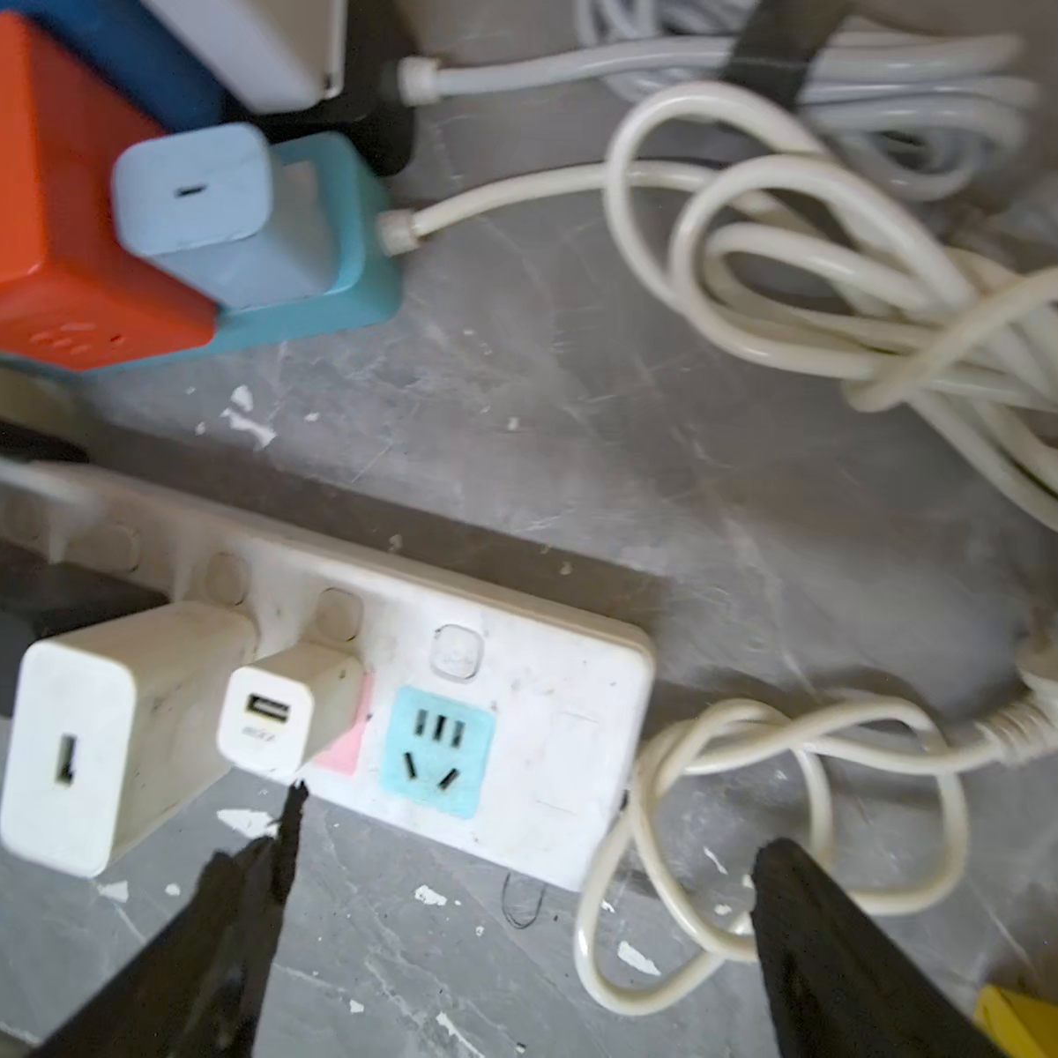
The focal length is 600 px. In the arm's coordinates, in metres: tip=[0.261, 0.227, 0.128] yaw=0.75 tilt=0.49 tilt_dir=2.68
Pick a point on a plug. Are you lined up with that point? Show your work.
Plug: pixel (290, 707)
Where the gripper would land: (562, 706)
Gap right in the image ≈ -0.071 m
Gap up in the image ≈ 0.005 m
Image right, in the arm's axes = (cos(yaw), sin(yaw)) = (cos(0.75), sin(0.75)) = (0.732, 0.682)
Image up, in the arm's axes = (-sin(yaw), cos(yaw)) = (-0.682, 0.732)
Move = gap right · image right + gap up · image up = -0.071 · (0.732, 0.682) + 0.005 · (-0.682, 0.732) = (-0.055, -0.045) m
Target = tip + move = (0.261, 0.227) + (-0.055, -0.045) = (0.206, 0.182) m
Distance to move = √((-0.055)² + (-0.045)²) = 0.071 m
Lined up (within 0.02 m)? 0.071 ≥ 0.02, so no
